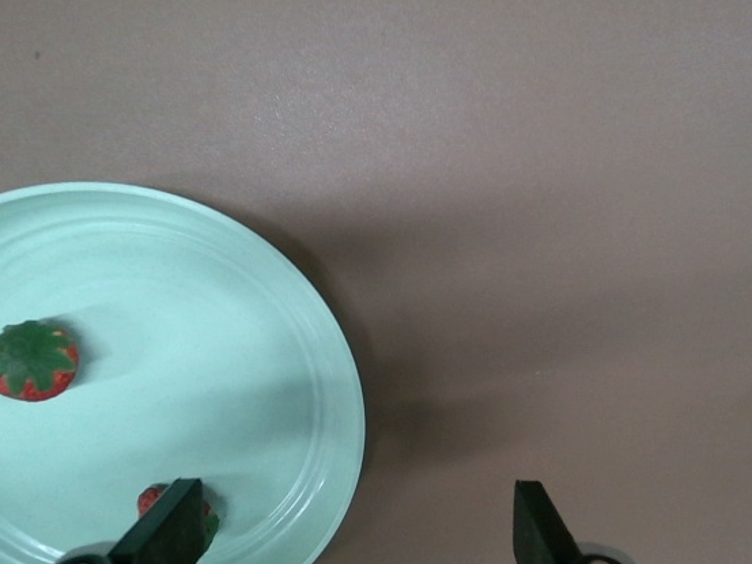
How far am I from the plate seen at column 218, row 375, measured at the fingertips? Roughly is fine.
The plate is 9cm away.
how far left right up down to get on the strawberry seen at column 27, row 364
Roughly is fine.
Shift 13cm left and 3cm up.
How far must the end effector move forward until its tips are level with the strawberry seen at column 27, row 364? Roughly is fine.
The strawberry seen at column 27, row 364: 4cm.
